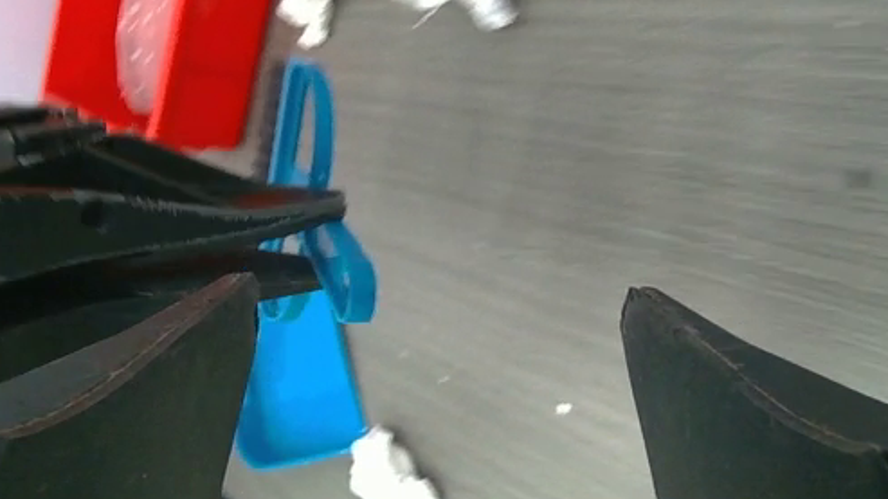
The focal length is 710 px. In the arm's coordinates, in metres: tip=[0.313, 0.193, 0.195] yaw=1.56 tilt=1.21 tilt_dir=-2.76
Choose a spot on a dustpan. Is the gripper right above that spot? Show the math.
Dustpan: pixel (301, 415)
Spot straight below the gripper: (765, 311)
Offset right in the picture ≈ -0.308 m
Offset up in the picture ≈ -0.066 m
Picture right, in the arm's axes = (cos(yaw), sin(yaw)) = (cos(1.56), sin(1.56)) = (0.011, 1.000)
Picture up, in the arm's axes = (-sin(yaw), cos(yaw)) = (-1.000, 0.011)
Move = offset right · picture right + offset up · picture up = -0.308 · (0.011, 1.000) + (-0.066) · (-1.000, 0.011) = (0.063, -0.309) m
Goal = tip + move = (0.313, 0.193) + (0.063, -0.309) = (0.376, -0.116) m
Length of the move = √(0.063² + (-0.309)²) = 0.315 m
Lined up (within 0.02 m)? 0.315 ≥ 0.02, so no
